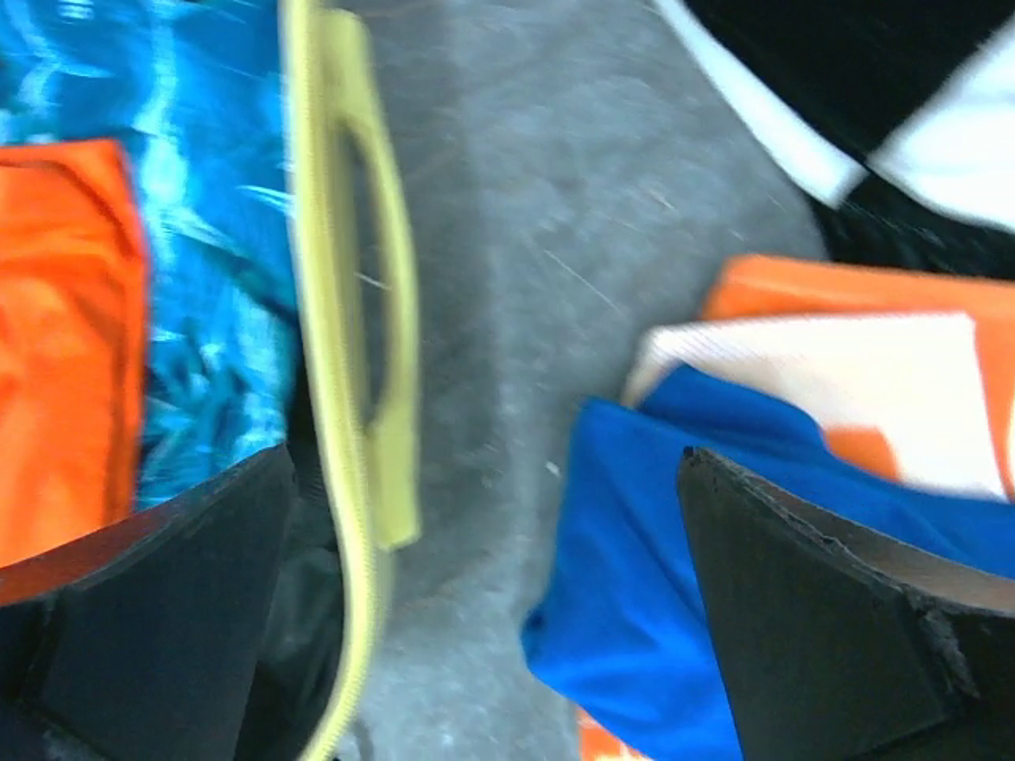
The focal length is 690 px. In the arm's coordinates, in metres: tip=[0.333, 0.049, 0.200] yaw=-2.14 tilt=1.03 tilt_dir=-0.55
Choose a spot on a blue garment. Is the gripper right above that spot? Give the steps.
Blue garment: pixel (617, 642)
Going straight down, the gripper lands at: (495, 471)
Error right in the picture: about 0.050 m
Error up in the picture: about -0.069 m
Picture right, in the arm's axes = (cos(yaw), sin(yaw)) = (cos(-2.14), sin(-2.14)) = (-0.539, -0.842)
Picture up, in the arm's axes = (-sin(yaw), cos(yaw)) = (0.842, -0.539)
Move = error right * picture right + error up * picture up = 0.050 * (-0.539, -0.842) + (-0.069) * (0.842, -0.539) = (-0.085, -0.005) m
New position = tip + move = (0.333, 0.049) + (-0.085, -0.005) = (0.248, 0.044) m
Distance to move = sqrt((-0.085)^2 + (-0.005)^2) = 0.085 m
Lined up (within 0.02 m)? 0.085 >= 0.02, so no
